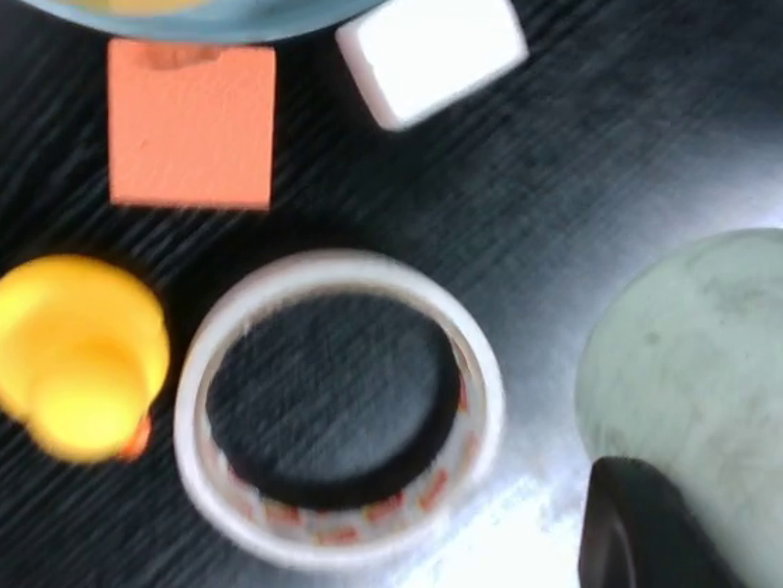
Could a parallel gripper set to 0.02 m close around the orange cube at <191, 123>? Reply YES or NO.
NO.
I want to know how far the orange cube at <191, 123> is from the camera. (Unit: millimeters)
220 mm.
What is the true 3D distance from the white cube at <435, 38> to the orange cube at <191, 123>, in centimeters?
6.8 cm.
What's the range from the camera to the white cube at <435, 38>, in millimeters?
227 mm.
